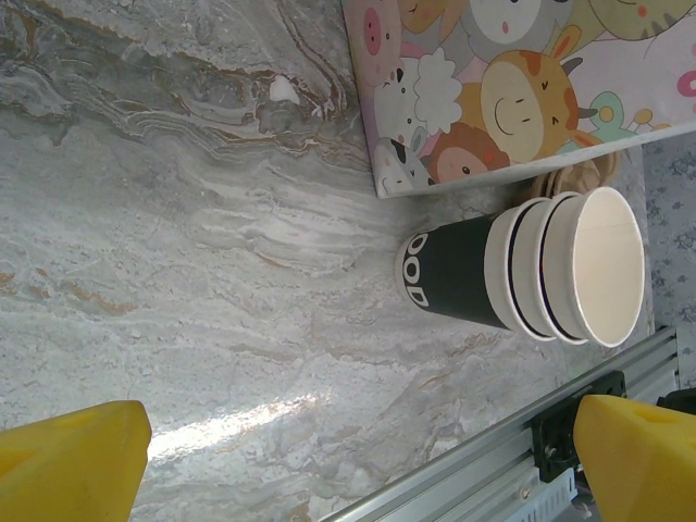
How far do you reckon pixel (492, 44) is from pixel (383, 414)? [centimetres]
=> 25.5 cm
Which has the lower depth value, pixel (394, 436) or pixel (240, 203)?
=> pixel (240, 203)
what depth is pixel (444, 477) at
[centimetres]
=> 36.1 cm
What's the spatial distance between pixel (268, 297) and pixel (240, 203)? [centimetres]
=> 6.1 cm
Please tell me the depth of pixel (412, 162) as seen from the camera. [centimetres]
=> 27.8 cm
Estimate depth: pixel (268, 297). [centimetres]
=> 27.1 cm
